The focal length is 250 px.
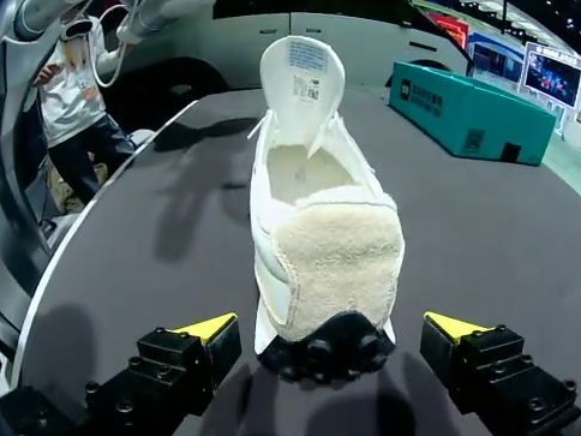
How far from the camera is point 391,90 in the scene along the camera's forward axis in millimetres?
621

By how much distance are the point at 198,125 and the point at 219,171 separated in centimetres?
28.1

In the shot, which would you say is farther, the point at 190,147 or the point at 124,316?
the point at 190,147

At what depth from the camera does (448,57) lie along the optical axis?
2.025 meters

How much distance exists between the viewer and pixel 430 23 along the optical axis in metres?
1.821

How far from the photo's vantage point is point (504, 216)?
24.5cm

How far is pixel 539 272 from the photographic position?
0.169 m

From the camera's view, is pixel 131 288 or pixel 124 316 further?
pixel 131 288

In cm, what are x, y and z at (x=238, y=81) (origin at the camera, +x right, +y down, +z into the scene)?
(-57.5, -138.2, 229.8)

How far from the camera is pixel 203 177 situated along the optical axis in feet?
1.140

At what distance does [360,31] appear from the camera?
6.421 ft

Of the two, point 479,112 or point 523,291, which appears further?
point 479,112

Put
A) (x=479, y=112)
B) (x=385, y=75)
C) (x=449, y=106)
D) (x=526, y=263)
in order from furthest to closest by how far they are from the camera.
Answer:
(x=385, y=75)
(x=449, y=106)
(x=479, y=112)
(x=526, y=263)

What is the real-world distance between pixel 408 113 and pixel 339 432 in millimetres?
638

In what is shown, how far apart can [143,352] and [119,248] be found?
0.229 metres

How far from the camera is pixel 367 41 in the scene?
2.021m

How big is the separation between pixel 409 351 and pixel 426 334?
0.066 meters

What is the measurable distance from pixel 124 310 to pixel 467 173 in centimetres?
48.2

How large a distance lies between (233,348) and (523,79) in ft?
24.924

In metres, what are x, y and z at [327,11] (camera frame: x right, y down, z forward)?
(0.259, -2.046, 1.888)

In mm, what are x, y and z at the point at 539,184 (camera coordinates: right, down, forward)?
(470, -73, 309)

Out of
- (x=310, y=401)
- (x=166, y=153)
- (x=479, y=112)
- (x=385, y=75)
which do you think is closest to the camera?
(x=310, y=401)

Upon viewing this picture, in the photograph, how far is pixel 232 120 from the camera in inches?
21.95
